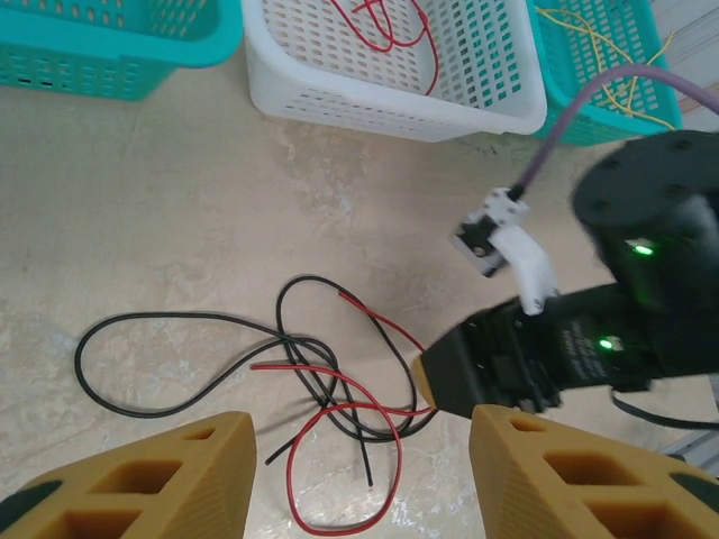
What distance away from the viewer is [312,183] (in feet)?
1.189

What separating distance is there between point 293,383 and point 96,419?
0.125m

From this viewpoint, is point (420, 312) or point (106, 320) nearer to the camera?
point (106, 320)

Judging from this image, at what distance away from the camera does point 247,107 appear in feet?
1.140

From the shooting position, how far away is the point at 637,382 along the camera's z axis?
0.757 ft

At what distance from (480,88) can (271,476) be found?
0.374 metres

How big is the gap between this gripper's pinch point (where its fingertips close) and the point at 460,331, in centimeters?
18.4

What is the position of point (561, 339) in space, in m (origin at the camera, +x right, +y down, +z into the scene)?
(0.116, 0.041, 0.245)

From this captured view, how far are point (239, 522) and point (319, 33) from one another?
40.2 cm

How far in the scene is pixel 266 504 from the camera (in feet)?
0.951

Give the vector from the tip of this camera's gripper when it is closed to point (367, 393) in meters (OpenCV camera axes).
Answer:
(0.009, 0.064, 0.244)

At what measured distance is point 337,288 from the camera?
0.351 metres

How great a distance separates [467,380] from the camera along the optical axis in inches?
10.40

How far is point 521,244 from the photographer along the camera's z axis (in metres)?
0.266

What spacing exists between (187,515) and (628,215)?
0.184 meters

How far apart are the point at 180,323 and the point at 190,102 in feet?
0.538

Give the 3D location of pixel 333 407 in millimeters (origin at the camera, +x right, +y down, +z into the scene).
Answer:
(-16, 102, 319)

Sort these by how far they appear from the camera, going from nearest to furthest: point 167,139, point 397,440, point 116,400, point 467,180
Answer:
1. point 116,400
2. point 167,139
3. point 397,440
4. point 467,180

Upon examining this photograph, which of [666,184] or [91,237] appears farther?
[91,237]

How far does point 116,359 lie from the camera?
0.867 feet

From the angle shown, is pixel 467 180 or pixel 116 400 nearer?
pixel 116 400

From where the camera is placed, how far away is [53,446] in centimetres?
24.0

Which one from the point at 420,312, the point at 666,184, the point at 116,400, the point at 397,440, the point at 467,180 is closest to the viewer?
the point at 666,184

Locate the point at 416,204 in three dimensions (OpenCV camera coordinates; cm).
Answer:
(5.8, -5.8, 41.5)

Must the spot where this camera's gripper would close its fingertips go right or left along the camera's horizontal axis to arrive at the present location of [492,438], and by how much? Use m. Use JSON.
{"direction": "right", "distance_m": 0.024}

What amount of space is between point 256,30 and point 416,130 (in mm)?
180

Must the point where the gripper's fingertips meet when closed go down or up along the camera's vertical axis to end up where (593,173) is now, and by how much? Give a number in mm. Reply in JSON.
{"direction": "up", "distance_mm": 78}
